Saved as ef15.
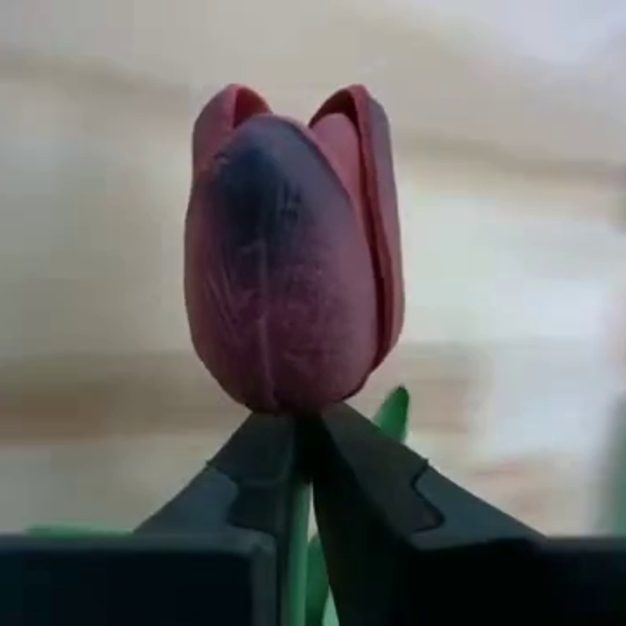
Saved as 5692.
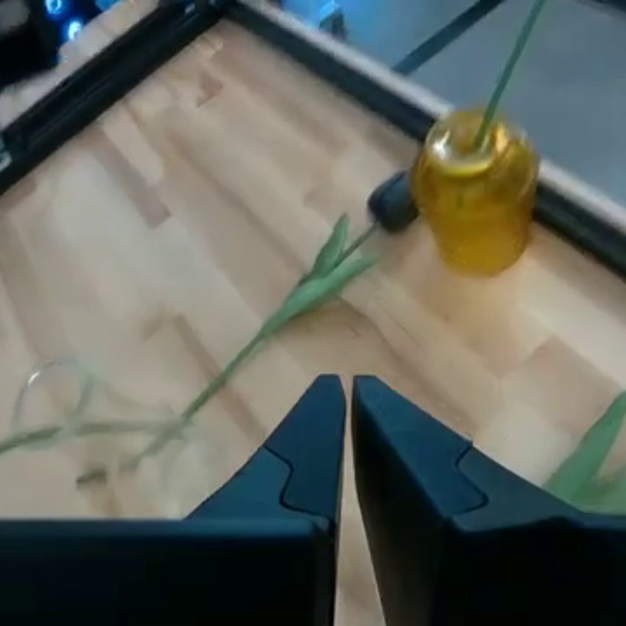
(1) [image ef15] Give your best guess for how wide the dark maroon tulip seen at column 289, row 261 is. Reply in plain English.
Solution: 32 millimeters wide.
